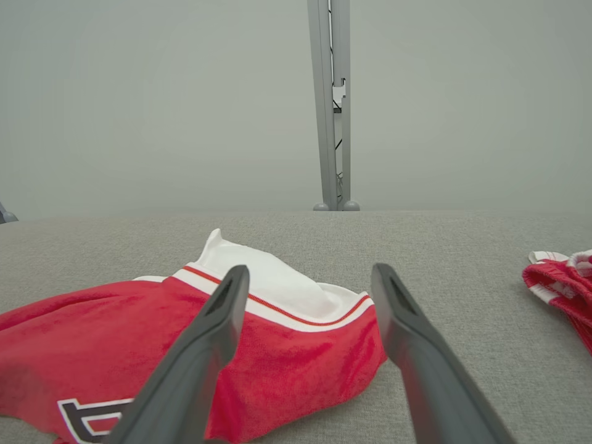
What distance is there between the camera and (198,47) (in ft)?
2.025

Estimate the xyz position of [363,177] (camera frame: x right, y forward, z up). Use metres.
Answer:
(0.152, 0.692, 0.099)

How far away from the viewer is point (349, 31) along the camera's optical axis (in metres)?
0.563

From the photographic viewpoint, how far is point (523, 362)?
0.639 feet

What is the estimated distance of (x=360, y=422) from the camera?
173 mm

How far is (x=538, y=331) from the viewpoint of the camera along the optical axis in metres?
0.215

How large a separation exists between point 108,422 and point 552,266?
1.057ft

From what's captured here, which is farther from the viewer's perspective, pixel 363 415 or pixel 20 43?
pixel 20 43

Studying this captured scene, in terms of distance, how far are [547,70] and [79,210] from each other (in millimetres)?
1138

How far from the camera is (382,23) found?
1.792ft

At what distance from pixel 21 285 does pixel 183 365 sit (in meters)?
0.393

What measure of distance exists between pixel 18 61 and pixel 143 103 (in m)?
0.297

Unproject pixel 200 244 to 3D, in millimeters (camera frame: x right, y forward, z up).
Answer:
(-116, 371, -27)

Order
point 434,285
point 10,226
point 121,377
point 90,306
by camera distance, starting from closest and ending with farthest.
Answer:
point 121,377 → point 90,306 → point 434,285 → point 10,226

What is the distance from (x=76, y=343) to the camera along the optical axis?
6.92 inches

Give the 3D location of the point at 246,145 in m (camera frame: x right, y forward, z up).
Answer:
(-0.111, 0.699, 0.169)

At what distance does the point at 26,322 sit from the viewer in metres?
0.204

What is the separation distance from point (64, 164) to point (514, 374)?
100.2cm

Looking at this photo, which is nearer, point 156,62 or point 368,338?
point 368,338

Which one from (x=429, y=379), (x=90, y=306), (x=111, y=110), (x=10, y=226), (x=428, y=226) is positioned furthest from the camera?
(x=111, y=110)

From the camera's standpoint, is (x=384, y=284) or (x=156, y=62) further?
(x=156, y=62)

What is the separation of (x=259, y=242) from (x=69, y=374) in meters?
0.226

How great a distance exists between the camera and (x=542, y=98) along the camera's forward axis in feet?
1.800
